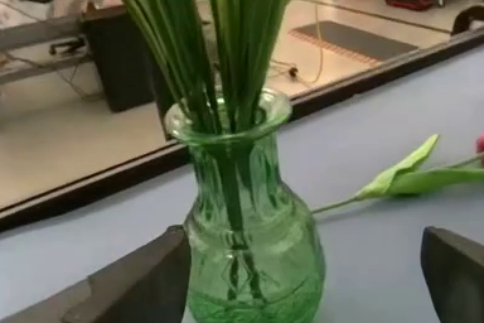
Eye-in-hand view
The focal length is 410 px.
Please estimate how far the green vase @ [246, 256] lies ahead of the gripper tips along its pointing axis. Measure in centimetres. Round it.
Looks like 5 cm.
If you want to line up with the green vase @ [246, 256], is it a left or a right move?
left
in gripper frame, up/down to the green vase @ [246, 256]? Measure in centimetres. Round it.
Move 4 cm down.
